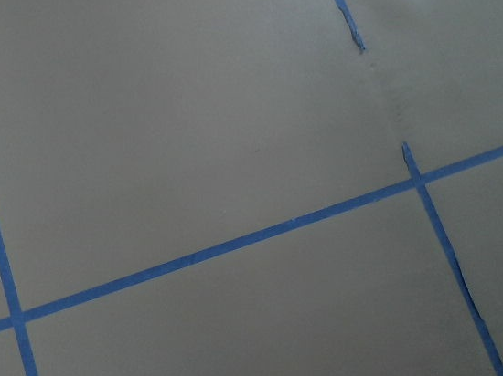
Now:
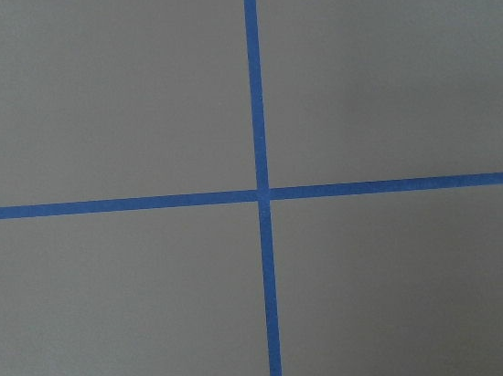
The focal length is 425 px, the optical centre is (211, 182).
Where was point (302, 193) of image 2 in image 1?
[53, 308]
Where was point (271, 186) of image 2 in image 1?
[23, 309]
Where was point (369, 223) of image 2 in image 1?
[121, 318]
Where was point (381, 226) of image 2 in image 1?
[132, 319]
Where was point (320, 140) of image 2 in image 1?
[60, 255]
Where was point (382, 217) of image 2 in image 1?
[131, 310]
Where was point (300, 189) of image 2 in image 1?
[51, 304]
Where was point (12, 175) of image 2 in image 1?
out of view
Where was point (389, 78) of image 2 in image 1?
[108, 187]
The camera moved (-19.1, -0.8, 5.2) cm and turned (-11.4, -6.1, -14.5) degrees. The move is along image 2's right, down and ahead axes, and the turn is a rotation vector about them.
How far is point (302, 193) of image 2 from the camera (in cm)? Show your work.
Match in image 1: (53, 308)
Lens distortion: small
With the camera's turn undone = (53, 308) rotated by (11.4, 6.1, 14.5) degrees = (92, 183)
Parallax in x = 92 - 302 = -210 px
Pixels from centre = 92 - 211 = -119 px
Depth = (focal length * move right - pixels from centre * move ahead) / parallax = (425 * (-19.1) - (-119) * 5.2) / (-210) = (-8117.5 - (-618.8)) / (-210) = -7498.7 / (-210) = 35.7 cm
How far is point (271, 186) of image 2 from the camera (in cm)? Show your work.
Match in image 1: (23, 309)
Lens distortion: small
With the camera's turn undone = (23, 309) rotated by (11.4, 6.1, 14.5) degrees = (65, 177)
Parallax in x = 65 - 271 = -206 px
Pixels from centre = 65 - 211 = -146 px
Depth = (focal length * move right - pixels from centre * move ahead) / parallax = (425 * (-19.1) - (-146) * 5.2) / (-206) = (-8117.5 - (-759.2)) / (-206) = -7358.3 / (-206) = 35.7 cm
